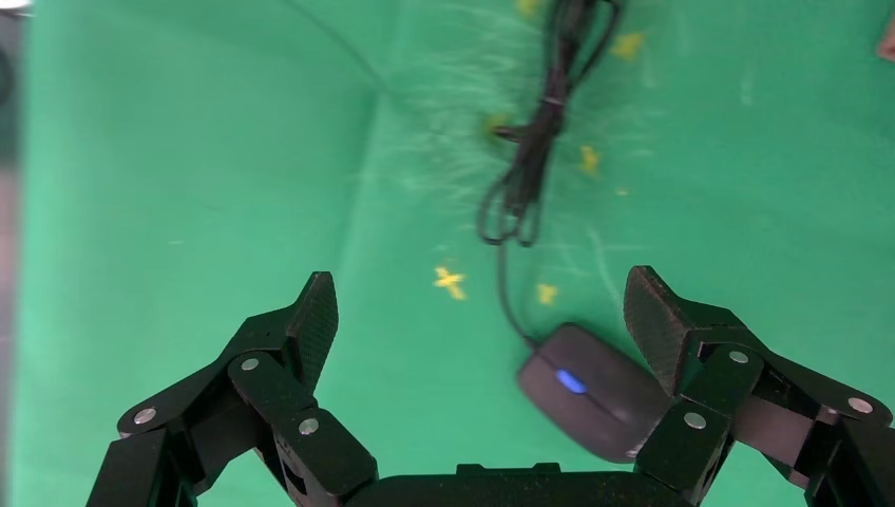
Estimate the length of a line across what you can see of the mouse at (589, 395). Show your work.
Real size ≈ 5.8 cm
Endpoints: (564, 431), (622, 352)
Apparent size = sqrt((622 - 564)^2 + (431 - 352)^2) = 98 px
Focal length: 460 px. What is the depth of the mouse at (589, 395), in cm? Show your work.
Distance from the camera = focal length * real size / apparent size = 460 * 5.8 / 98 = 27.2 cm
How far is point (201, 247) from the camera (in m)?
0.230
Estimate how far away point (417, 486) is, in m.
0.069
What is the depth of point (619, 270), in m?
0.261
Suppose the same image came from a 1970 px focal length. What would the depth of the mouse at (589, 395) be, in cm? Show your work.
Distance from the camera = focal length * real size / apparent size = 1970 * 5.8 / 98 = 116.6 cm
